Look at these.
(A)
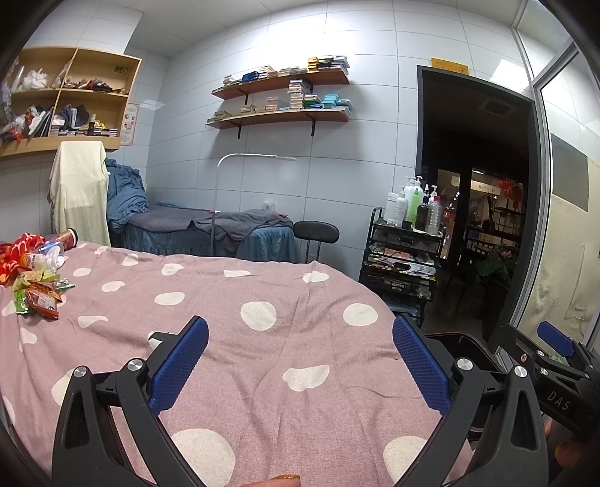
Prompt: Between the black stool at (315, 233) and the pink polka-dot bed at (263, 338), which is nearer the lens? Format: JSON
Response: {"value": "pink polka-dot bed"}

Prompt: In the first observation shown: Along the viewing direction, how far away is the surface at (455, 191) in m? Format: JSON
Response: {"value_m": 3.52}

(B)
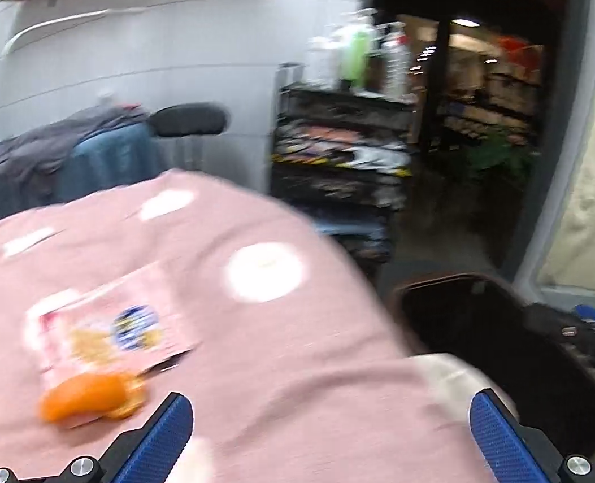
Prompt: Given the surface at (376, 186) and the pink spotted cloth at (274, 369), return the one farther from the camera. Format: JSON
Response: {"value": "surface at (376, 186)"}

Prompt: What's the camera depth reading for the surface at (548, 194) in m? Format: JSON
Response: {"value_m": 1.31}

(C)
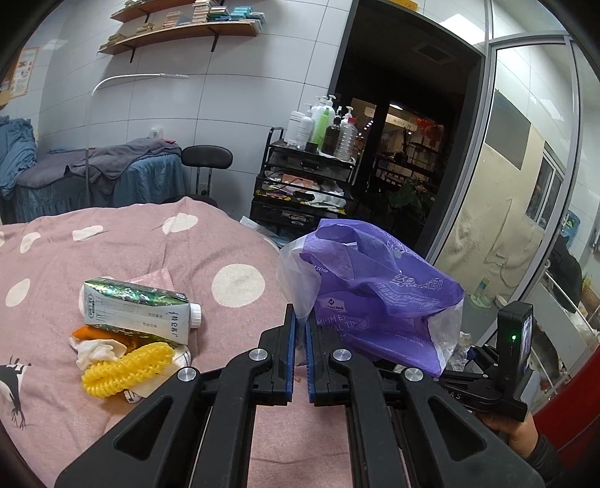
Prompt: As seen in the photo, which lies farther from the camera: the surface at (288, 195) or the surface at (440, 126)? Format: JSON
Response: {"value": "surface at (440, 126)"}

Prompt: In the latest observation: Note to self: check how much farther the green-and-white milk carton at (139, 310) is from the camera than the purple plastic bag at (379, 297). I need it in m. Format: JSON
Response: {"value_m": 0.05}

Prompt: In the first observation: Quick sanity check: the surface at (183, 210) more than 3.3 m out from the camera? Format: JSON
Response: {"value": false}

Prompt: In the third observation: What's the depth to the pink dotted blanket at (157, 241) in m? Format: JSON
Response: {"value_m": 0.31}

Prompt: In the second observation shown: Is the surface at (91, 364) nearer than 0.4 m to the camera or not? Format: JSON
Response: {"value": true}

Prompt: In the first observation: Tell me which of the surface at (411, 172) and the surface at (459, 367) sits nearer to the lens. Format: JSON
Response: {"value": "surface at (459, 367)"}

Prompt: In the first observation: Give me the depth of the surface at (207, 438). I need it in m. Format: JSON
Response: {"value_m": 0.14}

